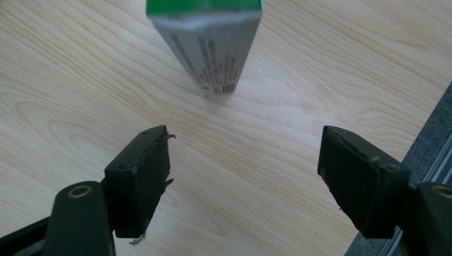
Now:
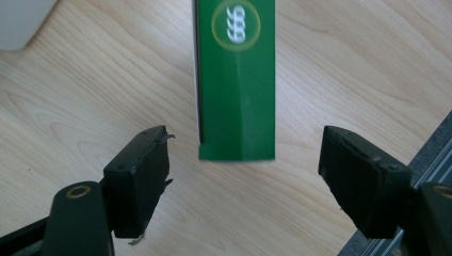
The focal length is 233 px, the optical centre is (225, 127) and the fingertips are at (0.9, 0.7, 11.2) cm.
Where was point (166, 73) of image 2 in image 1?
[143, 36]
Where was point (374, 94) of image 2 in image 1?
[379, 41]
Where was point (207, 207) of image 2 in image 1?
[201, 186]
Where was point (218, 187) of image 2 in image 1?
[212, 162]
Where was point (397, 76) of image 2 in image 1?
[402, 19]
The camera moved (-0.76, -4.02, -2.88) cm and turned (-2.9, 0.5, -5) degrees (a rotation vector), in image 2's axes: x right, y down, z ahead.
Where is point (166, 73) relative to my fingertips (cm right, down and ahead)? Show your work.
Same point in image 1: (143, 36)
Lens distortion: small
Corrected for the turn = (143, 36) rotated by (2.9, -0.5, 5) degrees = (148, 15)
Parallax in y = 15 - 73 = -58 px
Pixels from centre = 15 - 127 = -112 px
Depth = (focal length × move down - pixels from centre × move ahead) / parallax = (233 × (-4.02) - (-112) × (-2.88)) / (-58) = (-936.66 - 322.56) / (-58) = -1259.22 / (-58) = 21.7 cm
Right of the camera = (x - centre x) × depth / focal length = (166 - 225) × 21.7 / 233 = -5.5 cm
Down from the camera = (y - centre y) × depth / focal length = (73 - 127) × 21.7 / 233 = -5.0 cm
From the fingertips = (right, down, depth) - fingertips = (-5.5, -5.0, 21.7) - (0.9, 0.7, 11.2) = (-6.4, -5.7, 10.5) cm
Between the fingers? no
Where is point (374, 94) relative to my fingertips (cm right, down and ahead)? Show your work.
Same point in image 1: (379, 41)
Lens distortion: small
Corrected for the turn = (379, 41) rotated by (2.9, -0.5, 5) degrees = (386, 42)
Parallax in y = 42 - 94 = -52 px
Pixels from centre = 42 - 127 = -85 px
Depth = (focal length × move down - pixels from centre × move ahead) / parallax = (233 × (-4.02) - (-85) × (-2.88)) / (-52) = (-936.66 - 244.8) / (-52) = -1181.46 / (-52) = 22.7 cm
Right of the camera ≈ 14.7 cm
Down from the camera ≈ -3.3 cm
From the fingertips = (right, down, depth) - fingertips = (14.7, -3.3, 22.7) - (0.9, 0.7, 11.2) = (13.8, -4.0, 11.5) cm
Between the fingers? no
